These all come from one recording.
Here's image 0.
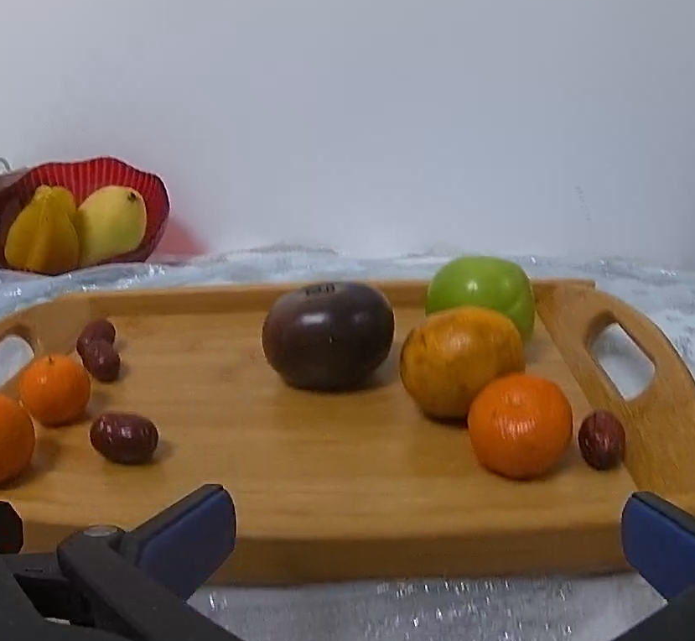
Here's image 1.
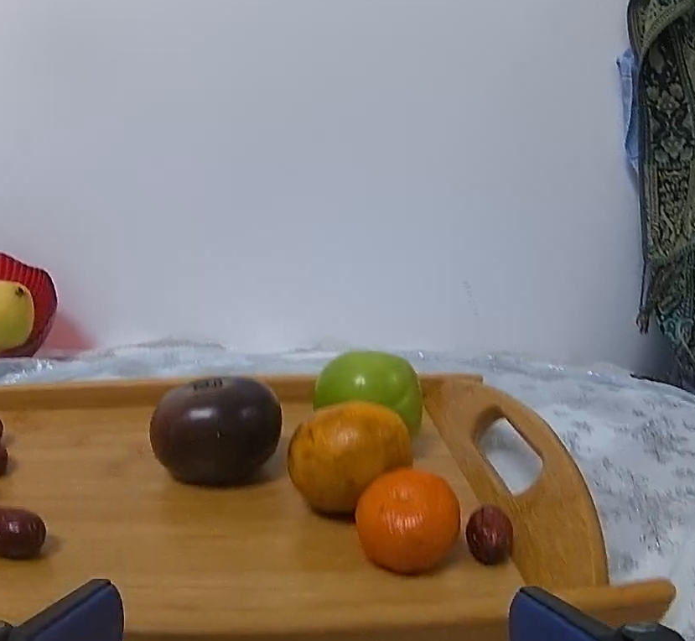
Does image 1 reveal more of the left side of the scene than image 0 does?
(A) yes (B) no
B
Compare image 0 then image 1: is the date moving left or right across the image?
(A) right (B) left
B
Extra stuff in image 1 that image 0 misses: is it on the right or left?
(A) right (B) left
A
